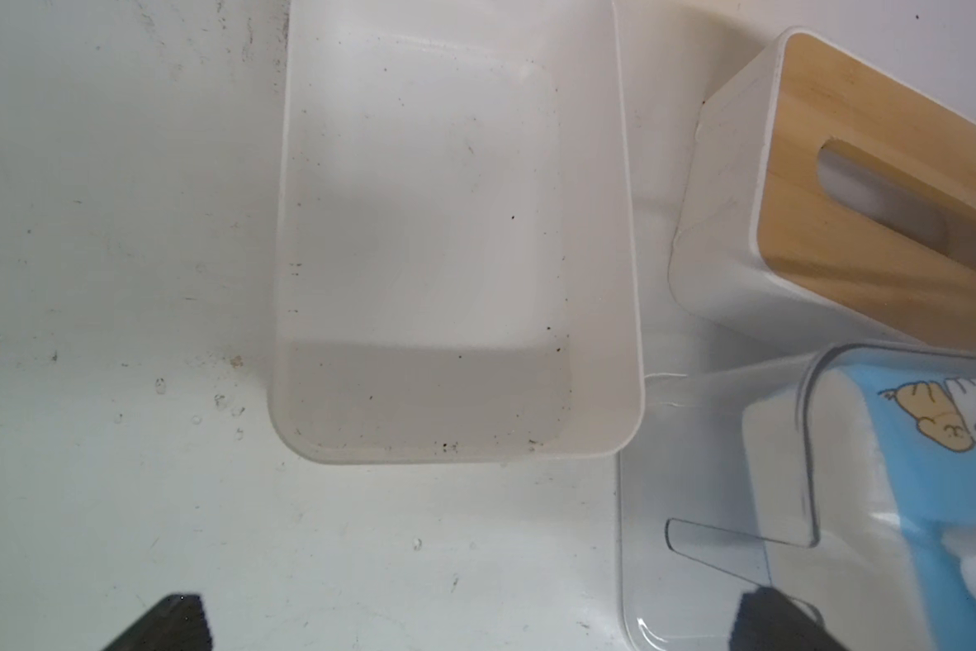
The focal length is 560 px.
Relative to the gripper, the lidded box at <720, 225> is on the right.
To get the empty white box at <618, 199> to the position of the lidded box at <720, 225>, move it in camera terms 5 centimetres to the right, 1 centimetre down and 3 centimetres forward.
